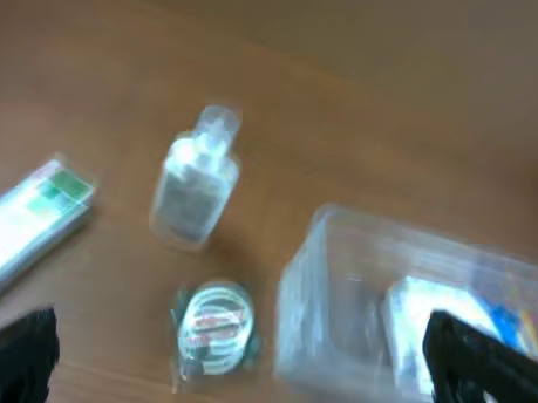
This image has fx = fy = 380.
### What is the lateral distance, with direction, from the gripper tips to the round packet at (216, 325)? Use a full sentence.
Seen from the wrist camera, the round packet at (216, 325) is offset from the fingertips by 0.023 m to the left.

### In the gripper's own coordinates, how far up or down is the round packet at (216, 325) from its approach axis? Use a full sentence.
The gripper's vertical error to the round packet at (216, 325), expressed in its own frame, is 0.161 m down.

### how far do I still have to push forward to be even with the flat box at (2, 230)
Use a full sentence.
The forward offset of the flat box at (2, 230) from the gripper's fingertips along the approach axis is 0.187 m.

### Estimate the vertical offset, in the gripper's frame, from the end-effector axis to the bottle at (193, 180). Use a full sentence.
In the gripper's frame, the vertical correction needed to align with the bottle at (193, 180) is 0.057 m down.

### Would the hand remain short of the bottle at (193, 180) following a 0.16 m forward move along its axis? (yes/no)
Yes

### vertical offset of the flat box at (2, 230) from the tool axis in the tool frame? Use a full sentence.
The up/down offset of the flat box at (2, 230) from the tool axis, in gripper coordinates, is 0.087 m down.

